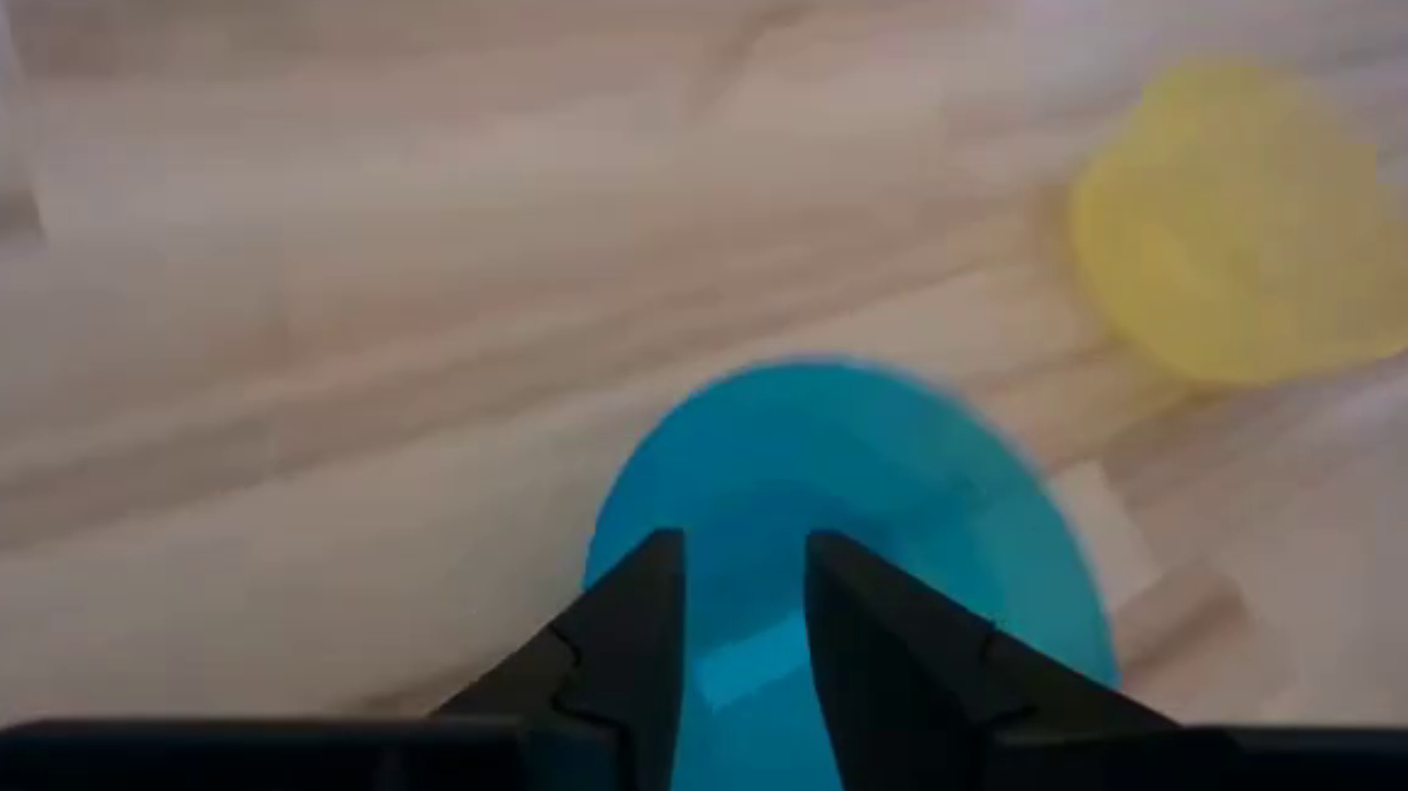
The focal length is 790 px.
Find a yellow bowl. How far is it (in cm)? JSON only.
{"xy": [1248, 220], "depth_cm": 31.3}
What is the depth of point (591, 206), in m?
0.228
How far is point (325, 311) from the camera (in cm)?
19.2
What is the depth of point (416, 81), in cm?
22.5
